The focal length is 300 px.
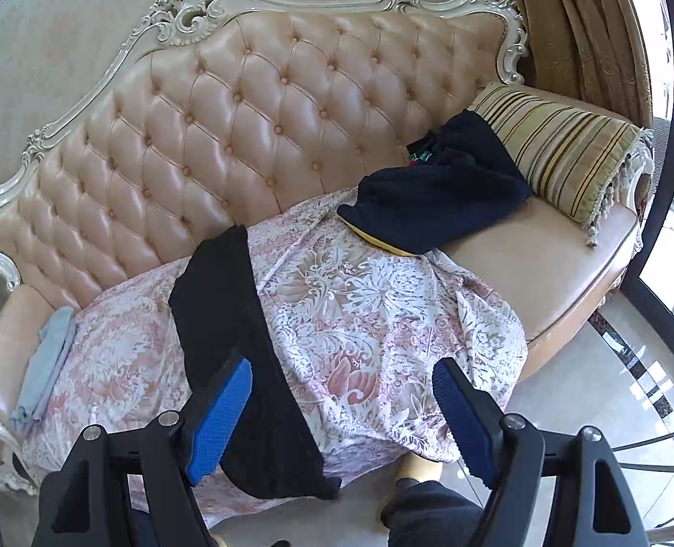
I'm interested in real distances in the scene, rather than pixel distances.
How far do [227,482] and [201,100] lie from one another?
811 mm

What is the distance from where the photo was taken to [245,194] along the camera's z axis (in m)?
0.771

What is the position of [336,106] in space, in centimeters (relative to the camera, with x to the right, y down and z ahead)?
(-0.3, -45.7, 71.2)

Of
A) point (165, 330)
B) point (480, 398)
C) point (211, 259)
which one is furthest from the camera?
point (211, 259)

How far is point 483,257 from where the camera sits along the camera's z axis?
45.8 cm

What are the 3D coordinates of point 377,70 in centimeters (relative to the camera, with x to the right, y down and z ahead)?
(11.3, -57.5, 68.0)

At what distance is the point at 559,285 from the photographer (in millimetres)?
374

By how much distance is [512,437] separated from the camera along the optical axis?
0.207 feet

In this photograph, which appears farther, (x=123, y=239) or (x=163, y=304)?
(x=123, y=239)

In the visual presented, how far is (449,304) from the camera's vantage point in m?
0.407

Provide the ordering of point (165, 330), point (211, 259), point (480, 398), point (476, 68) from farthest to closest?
point (476, 68) > point (211, 259) > point (165, 330) > point (480, 398)

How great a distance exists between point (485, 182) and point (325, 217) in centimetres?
35.8

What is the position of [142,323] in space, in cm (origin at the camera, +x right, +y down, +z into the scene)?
(-43.0, 10.8, 54.3)

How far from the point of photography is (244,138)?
0.690 metres

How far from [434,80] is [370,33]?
246 mm

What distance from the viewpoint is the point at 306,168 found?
0.790 meters

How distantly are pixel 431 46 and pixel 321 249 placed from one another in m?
0.732

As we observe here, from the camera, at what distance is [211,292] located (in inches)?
20.34

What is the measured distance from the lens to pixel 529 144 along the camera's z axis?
1.686 ft

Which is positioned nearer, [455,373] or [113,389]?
[455,373]

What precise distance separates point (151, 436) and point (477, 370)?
1.186 ft

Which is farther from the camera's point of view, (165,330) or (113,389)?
(165,330)

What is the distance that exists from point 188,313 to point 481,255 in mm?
528
